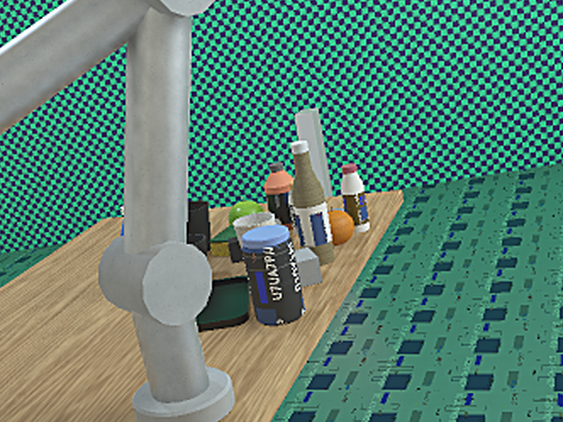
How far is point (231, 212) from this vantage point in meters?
1.879

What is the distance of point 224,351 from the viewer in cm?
133.0

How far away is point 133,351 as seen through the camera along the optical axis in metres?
1.391

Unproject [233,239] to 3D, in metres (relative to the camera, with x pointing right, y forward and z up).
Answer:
(-0.098, 1.742, -0.058)

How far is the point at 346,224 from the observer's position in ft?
5.573

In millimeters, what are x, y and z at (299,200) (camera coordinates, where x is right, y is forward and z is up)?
(31, 1603, 18)

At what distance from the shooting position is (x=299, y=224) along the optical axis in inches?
63.88

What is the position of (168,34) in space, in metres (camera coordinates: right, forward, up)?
(-0.136, 1.047, 0.211)

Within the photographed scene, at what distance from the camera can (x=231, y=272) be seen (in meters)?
1.688

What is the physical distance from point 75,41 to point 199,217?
2.734 ft

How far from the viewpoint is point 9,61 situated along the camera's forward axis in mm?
983

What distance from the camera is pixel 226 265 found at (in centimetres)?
173.4

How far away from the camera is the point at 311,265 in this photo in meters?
1.534

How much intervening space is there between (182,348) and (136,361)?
27.7cm
